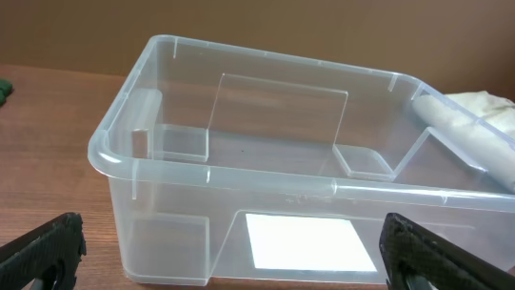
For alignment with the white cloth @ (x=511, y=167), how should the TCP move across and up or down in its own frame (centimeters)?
Go 26.7 centimeters to the right and 10.0 centimeters down.
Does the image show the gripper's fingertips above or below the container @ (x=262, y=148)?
The gripper's fingertips appear below the container @ (x=262, y=148) in the image.
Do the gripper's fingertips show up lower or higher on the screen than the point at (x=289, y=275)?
The gripper's fingertips are higher in the image.
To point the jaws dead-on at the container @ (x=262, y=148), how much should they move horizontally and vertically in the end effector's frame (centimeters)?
The alignment correction needed for the container @ (x=262, y=148) in the gripper's frame is 3.9 centimeters to the right and 16.5 centimeters down.
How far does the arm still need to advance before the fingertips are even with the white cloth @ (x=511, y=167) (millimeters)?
The white cloth @ (x=511, y=167) is 175 millimeters ahead.
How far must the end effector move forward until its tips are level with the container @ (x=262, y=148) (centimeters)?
Still 31.6 centimeters.
